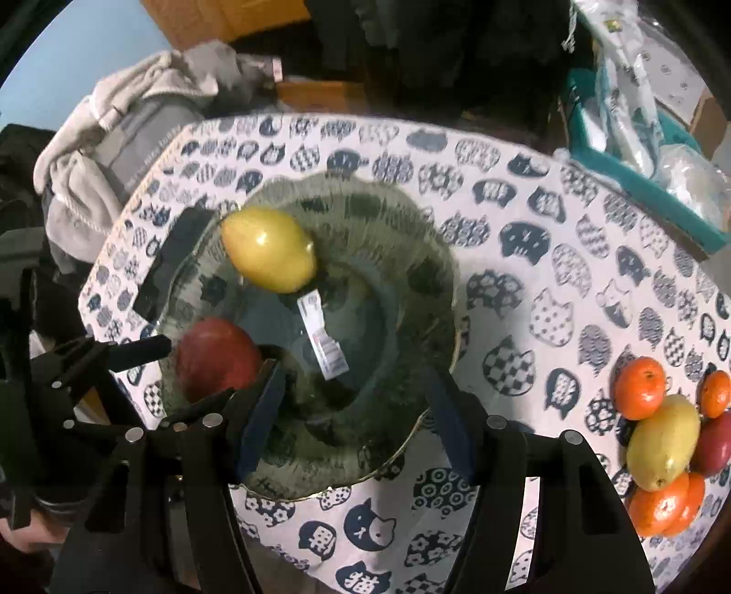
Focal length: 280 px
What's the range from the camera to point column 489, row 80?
approximately 14.6 inches
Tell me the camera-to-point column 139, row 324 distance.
approximately 10.9 inches
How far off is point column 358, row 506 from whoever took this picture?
approximately 5.9 inches
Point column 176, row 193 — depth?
approximately 13.7 inches
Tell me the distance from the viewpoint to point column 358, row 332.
approximately 8.4 inches
